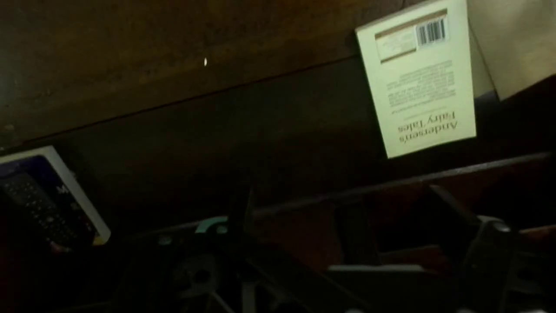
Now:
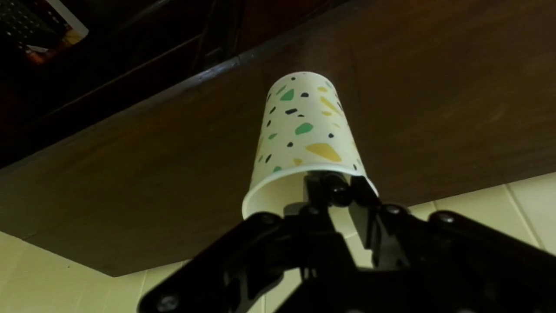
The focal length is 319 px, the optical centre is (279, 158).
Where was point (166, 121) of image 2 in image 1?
out of view
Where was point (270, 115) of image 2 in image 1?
out of view
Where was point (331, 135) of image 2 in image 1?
out of view
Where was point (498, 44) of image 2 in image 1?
out of view
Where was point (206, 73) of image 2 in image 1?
out of view
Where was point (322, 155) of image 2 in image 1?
out of view
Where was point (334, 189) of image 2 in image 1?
moved
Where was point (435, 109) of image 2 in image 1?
out of view
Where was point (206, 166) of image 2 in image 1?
out of view
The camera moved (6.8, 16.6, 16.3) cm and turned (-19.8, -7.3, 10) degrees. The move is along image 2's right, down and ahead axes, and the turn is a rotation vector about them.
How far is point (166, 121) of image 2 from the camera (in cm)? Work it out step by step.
Same point in image 1: out of view, so can't triangulate
Depth by eye ≈ 30.0 cm
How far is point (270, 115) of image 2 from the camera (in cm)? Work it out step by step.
Same point in image 1: out of view, so can't triangulate
Depth by eye ≈ 22.8 cm
